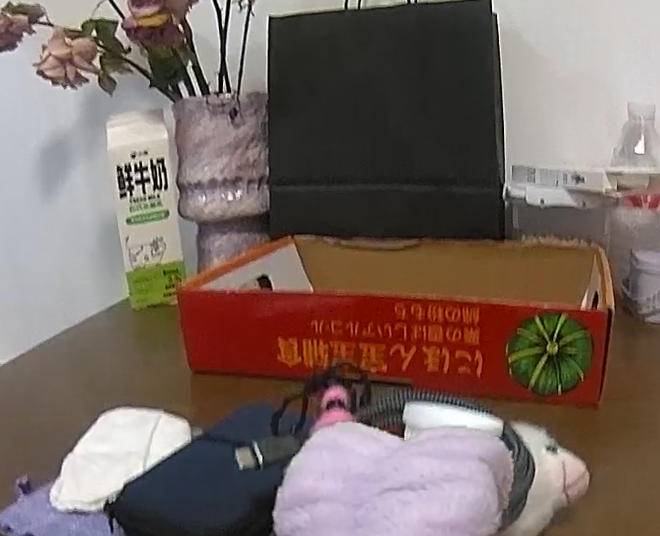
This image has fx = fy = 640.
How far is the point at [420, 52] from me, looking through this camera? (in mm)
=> 636 millimeters
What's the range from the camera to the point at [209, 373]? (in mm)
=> 510 millimeters
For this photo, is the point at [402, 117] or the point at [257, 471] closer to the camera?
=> The point at [257, 471]
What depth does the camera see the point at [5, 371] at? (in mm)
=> 570 millimeters
